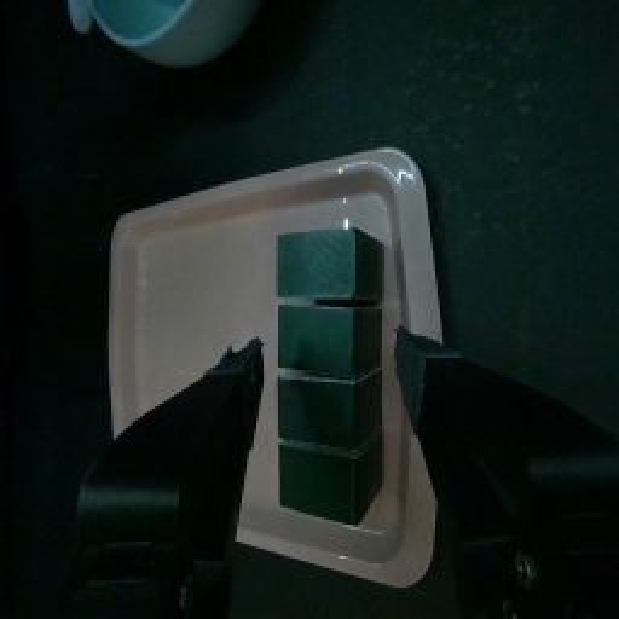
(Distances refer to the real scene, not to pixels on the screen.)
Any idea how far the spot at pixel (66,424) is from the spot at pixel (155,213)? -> 6 inches
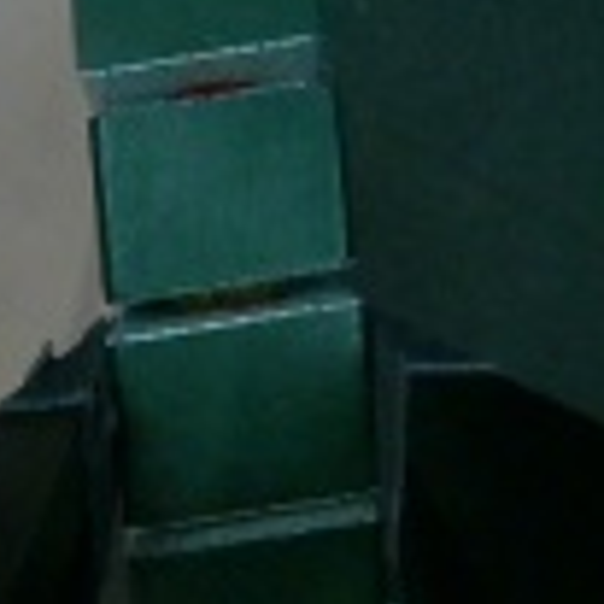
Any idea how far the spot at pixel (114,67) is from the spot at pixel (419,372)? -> 2 inches
